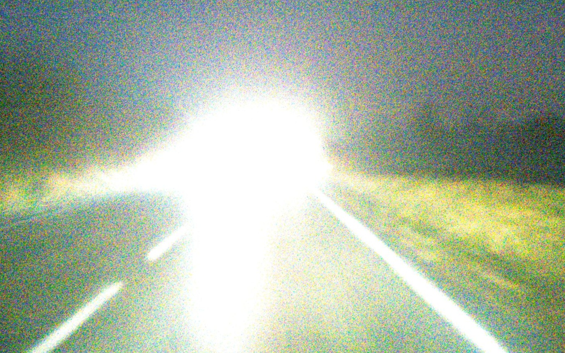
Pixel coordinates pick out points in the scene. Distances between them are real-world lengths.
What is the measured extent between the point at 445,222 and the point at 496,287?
28.2 feet

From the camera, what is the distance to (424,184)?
23.4m

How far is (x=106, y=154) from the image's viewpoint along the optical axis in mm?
40083

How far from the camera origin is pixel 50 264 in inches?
361

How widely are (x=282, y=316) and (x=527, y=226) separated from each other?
8.69 metres

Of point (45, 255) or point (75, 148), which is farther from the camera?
point (75, 148)

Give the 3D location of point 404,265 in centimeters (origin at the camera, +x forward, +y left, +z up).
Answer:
(930, -172, -119)

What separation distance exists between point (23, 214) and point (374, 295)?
37.0 ft

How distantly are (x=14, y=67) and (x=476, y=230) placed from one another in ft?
69.4

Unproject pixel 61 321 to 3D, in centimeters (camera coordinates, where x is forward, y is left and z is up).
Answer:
(614, 202, -126)

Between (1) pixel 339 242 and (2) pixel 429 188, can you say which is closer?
(1) pixel 339 242

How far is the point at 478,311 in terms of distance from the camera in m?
6.64

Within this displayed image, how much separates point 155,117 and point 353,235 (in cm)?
4677

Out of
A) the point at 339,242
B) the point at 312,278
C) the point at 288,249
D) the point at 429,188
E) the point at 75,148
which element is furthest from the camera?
the point at 75,148

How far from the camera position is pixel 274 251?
10395mm

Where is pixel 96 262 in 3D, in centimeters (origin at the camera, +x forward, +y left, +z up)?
(926, 258, -113)

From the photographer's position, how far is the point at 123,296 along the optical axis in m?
7.16

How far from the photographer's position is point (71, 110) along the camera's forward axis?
32.5 m

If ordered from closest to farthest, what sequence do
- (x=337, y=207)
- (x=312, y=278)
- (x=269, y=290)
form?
1. (x=269, y=290)
2. (x=312, y=278)
3. (x=337, y=207)

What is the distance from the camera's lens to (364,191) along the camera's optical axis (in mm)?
30420

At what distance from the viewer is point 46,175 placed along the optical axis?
27.9 meters

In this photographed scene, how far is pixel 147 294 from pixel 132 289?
1.44 ft

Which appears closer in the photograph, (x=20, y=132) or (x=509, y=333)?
(x=509, y=333)
